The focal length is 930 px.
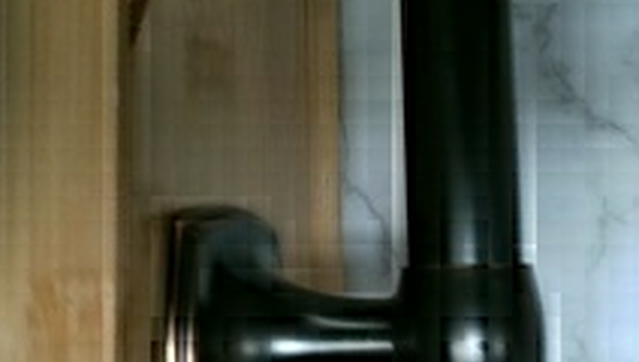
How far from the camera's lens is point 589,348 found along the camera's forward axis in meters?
0.221

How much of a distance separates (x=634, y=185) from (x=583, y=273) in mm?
24

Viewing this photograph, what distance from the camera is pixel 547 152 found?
22.6 cm

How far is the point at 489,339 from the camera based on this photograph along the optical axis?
137 millimetres

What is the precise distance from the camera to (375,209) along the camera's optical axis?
0.769 ft

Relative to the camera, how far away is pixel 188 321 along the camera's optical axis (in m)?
0.139

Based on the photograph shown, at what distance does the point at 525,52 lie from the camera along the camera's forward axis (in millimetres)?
228

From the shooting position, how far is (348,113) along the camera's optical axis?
23.6 cm

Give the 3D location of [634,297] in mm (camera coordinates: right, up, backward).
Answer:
(75, -28, -218)

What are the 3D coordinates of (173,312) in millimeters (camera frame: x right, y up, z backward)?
(-21, -19, -139)

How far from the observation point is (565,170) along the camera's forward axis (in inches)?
8.83

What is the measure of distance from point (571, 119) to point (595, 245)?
31 mm

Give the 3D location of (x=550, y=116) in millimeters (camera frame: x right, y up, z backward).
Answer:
(57, 16, -226)

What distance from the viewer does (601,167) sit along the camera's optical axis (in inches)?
8.72
